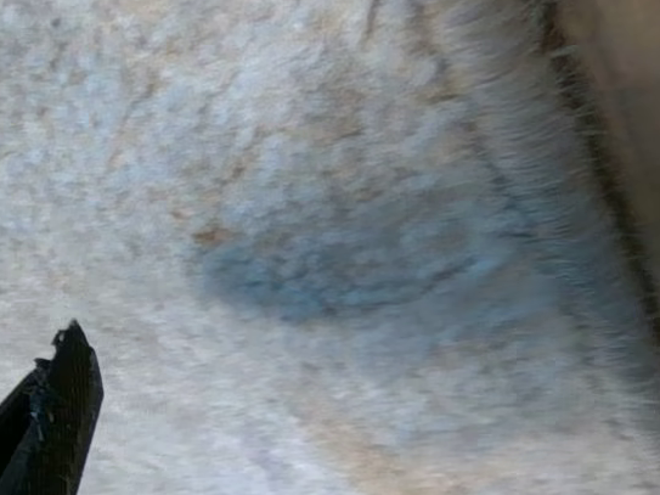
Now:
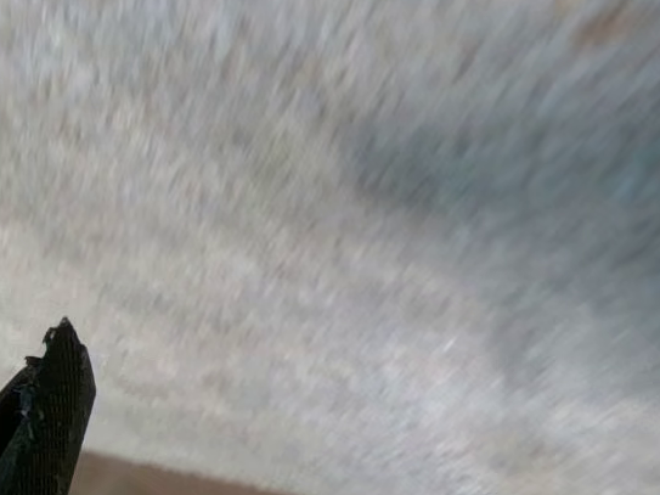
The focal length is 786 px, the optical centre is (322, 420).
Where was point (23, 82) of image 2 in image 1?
out of view
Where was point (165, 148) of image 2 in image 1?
out of view
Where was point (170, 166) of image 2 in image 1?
out of view
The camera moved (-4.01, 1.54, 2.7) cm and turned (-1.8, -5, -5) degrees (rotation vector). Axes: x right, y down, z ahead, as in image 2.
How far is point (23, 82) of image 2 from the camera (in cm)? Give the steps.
In image 1: out of view, so can't triangulate
Depth by eye ≈ 17.5 cm
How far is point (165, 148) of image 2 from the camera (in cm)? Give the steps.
In image 1: out of view, so can't triangulate
Depth by eye ≈ 17.6 cm
